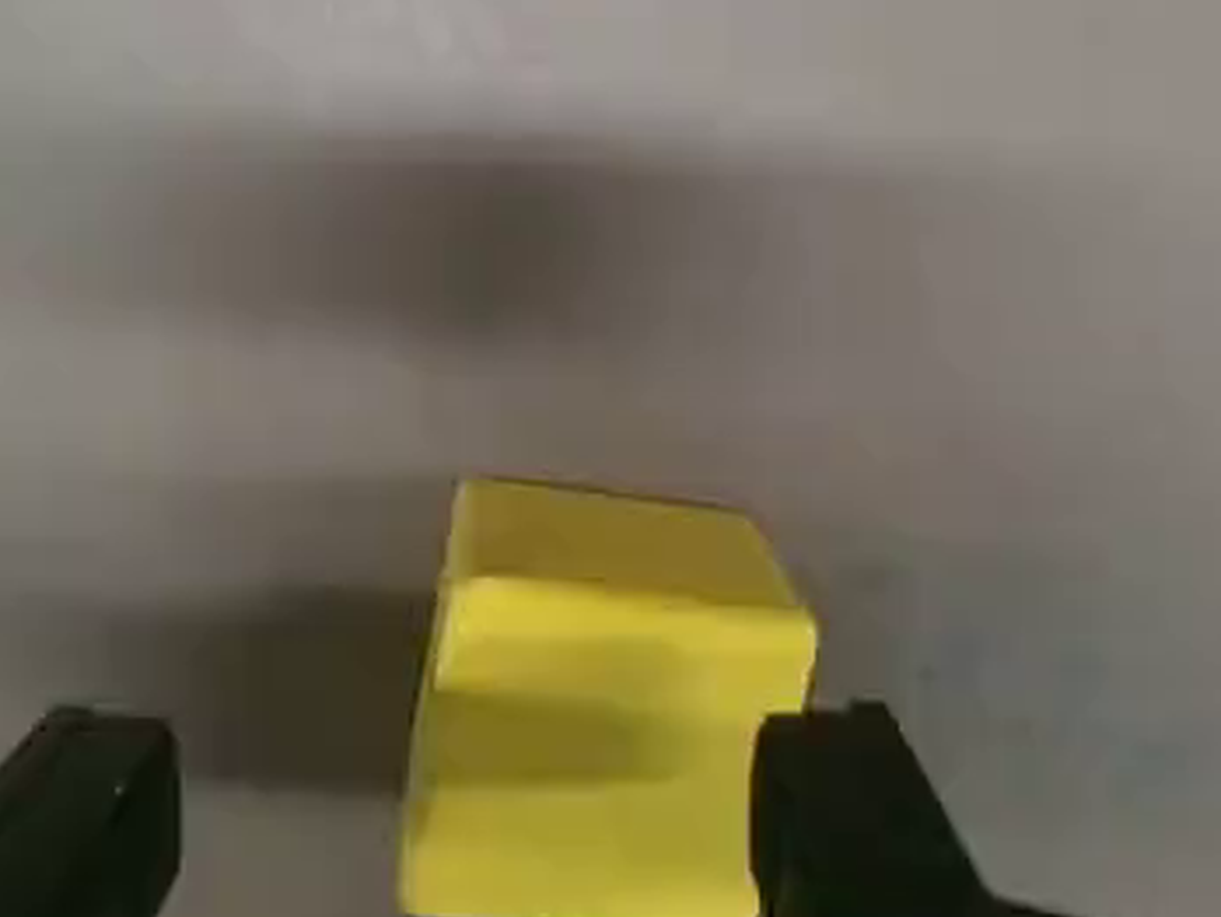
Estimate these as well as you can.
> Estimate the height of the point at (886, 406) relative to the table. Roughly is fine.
0 centimeters.
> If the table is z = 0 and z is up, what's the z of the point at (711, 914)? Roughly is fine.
5 centimeters.
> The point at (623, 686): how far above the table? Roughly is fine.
5 centimeters.
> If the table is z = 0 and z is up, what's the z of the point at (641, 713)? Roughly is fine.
5 centimeters.
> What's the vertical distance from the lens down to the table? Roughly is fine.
21 centimeters.
